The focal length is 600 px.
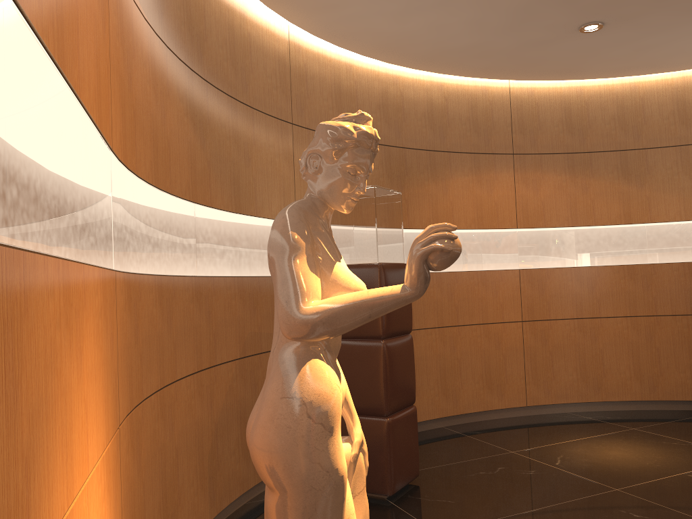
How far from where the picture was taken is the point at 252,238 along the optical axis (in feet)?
13.1

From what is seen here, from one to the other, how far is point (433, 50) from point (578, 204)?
223cm

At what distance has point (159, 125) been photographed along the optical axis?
9.30 ft

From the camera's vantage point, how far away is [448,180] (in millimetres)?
5724

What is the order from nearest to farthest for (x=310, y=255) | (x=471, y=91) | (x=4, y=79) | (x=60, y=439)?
1. (x=4, y=79)
2. (x=60, y=439)
3. (x=310, y=255)
4. (x=471, y=91)

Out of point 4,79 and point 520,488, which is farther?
point 520,488

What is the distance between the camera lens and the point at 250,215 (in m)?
3.98

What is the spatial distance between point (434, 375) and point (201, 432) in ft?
9.20

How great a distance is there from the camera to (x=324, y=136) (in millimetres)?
1553

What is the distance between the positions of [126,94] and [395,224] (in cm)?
217

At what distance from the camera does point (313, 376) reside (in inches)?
54.9

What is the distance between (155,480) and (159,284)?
2.77 ft

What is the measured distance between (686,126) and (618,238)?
1269 mm

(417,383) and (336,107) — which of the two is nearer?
(336,107)

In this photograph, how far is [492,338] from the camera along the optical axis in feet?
19.1

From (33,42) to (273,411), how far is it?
0.89 meters

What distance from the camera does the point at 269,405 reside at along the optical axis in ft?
4.58

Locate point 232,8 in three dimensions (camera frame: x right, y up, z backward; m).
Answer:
(-0.74, 1.64, -3.91)

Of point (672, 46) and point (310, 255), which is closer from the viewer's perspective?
point (310, 255)

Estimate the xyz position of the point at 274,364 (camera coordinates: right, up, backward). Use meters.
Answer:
(-0.18, -0.26, -1.46)

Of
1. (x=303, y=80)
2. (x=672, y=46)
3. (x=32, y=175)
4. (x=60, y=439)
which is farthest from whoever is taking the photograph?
(x=672, y=46)

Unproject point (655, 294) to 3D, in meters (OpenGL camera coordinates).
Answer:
(3.06, -0.35, -5.92)

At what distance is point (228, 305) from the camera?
12.0 feet
